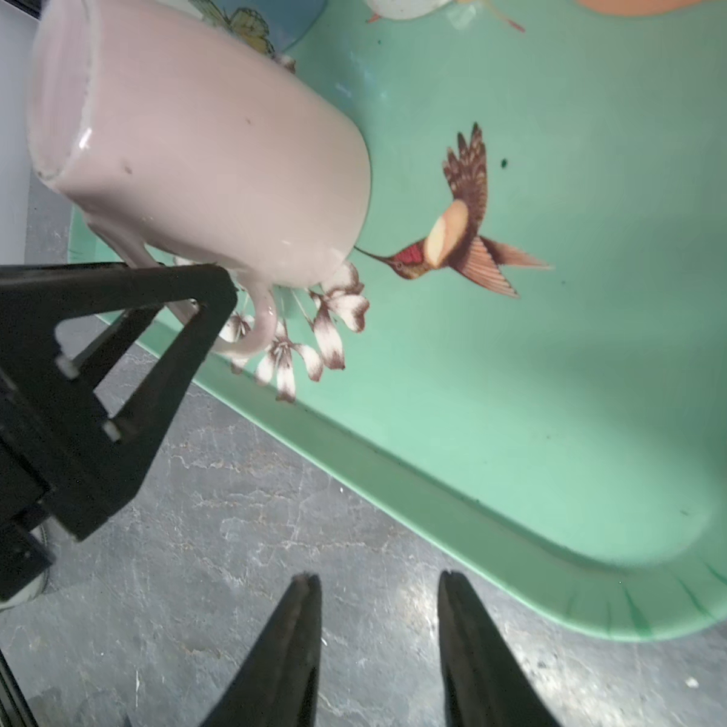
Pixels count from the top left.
Input: To drag the green tray at (x=595, y=428) away from the centre of the photo, which way should it be pulled, right or left?
Output: Right
Input: Suppose two copies of the mug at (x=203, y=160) slid sideways at the same speed in opposite directions. Which way, left or right, is the one that exits the photo first going?
Output: Left
Input: To centre the mug, which direction would be productive to pan, right or left?
Output: Left
Input: Which side edge of the image, left or right, would the green tray at (x=595, y=428) reach if pushed sideways along the longest route out?
Output: Left
